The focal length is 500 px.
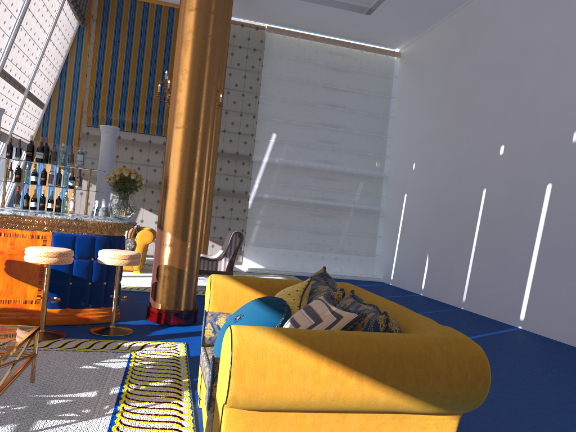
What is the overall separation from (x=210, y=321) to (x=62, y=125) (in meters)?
9.47

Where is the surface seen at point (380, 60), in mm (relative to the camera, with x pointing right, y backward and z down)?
(2036, -12431, -4007)

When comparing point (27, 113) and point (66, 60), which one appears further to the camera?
point (66, 60)

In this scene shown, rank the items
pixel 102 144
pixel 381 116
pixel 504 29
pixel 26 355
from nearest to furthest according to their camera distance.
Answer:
pixel 26 355 → pixel 102 144 → pixel 504 29 → pixel 381 116

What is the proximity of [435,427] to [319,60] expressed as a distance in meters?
11.1

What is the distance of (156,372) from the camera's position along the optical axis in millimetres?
3718

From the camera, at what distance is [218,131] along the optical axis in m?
9.96

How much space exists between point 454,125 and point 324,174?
347 centimetres

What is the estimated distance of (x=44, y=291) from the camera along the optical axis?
14.4ft

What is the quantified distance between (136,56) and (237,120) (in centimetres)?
258

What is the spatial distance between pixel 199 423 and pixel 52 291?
266 centimetres

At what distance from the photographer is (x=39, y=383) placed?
3.26 m

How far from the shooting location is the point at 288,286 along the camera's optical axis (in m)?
3.31

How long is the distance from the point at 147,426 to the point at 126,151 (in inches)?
366

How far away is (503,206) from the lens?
26.5 ft

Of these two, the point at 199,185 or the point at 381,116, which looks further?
the point at 381,116

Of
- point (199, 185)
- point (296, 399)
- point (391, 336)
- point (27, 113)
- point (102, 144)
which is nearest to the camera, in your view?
point (296, 399)

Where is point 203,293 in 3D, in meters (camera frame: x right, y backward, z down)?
(-1.45, -7.61, 1.11)

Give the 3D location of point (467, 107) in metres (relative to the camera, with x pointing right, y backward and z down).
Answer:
(3.17, -9.39, -2.14)

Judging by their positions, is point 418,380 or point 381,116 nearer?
point 418,380

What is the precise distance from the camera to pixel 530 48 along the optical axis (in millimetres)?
7812

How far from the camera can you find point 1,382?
2.61 meters

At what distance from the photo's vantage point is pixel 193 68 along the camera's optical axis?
5.30m
